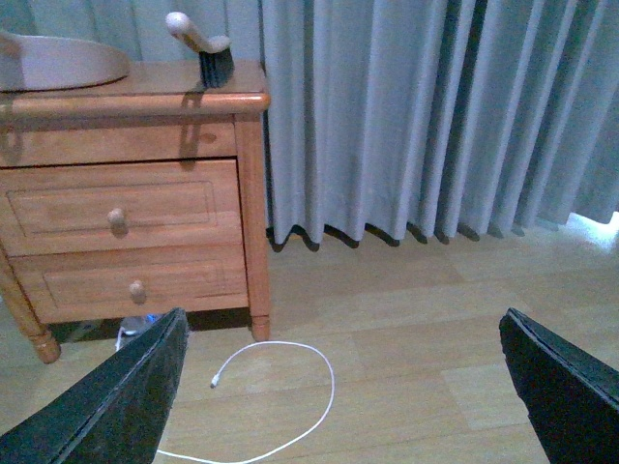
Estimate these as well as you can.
How far off is the spot at pixel (465, 270) from the pale wooden floor at (435, 319)?
Around 22.9cm.

The spot at pixel (465, 270) or the pale wooden floor at (435, 319), which one's closer?
The pale wooden floor at (435, 319).

Who's closer to the camera, the spot at pixel (258, 139) or the spot at pixel (328, 395)?
The spot at pixel (258, 139).

Depth reading at the spot at pixel (586, 136)?
Around 92.7cm.

the camera and the spot at pixel (541, 310) less than 220cm apart? Yes or no?
Yes.

What is the depth value of the spot at pixel (314, 317)?
Around 92.0cm.

What distance is there between the spot at pixel (328, 395) and the spot at pixel (258, 139)?
Around 47.5cm.

What's the range from the camera to the spot at pixel (443, 24)?
Around 83.3cm.

